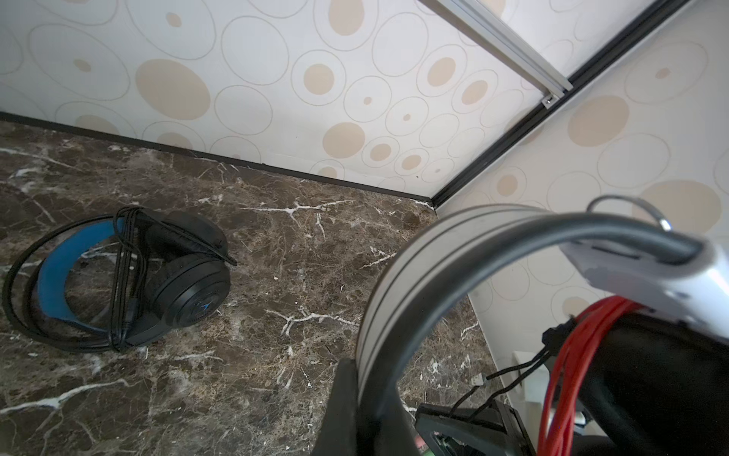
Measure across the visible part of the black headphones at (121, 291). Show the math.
Actual size ≈ 17.9 cm
Endpoints: (99, 215), (138, 346)
Apparent size = √((138 − 99)² + (346 − 215)²) = 137 px
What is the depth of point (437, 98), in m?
0.573
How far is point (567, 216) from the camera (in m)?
0.062
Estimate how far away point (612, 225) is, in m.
0.064
